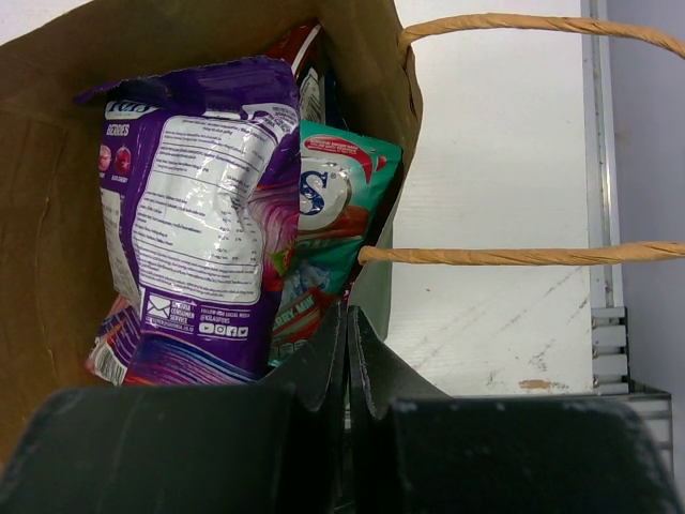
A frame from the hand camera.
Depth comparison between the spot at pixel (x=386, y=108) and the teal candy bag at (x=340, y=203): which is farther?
spot at pixel (x=386, y=108)

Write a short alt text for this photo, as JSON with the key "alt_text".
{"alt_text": "Looking down past a dark gripper into a brown paper bag holding purple and teal snack packets, on a white surface"}

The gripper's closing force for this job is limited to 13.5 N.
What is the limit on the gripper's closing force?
13.5 N

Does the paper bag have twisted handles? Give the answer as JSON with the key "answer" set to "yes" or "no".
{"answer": "yes"}

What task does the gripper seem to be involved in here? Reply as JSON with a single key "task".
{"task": "packing snack bags into a paper bag or taking them out of it"}

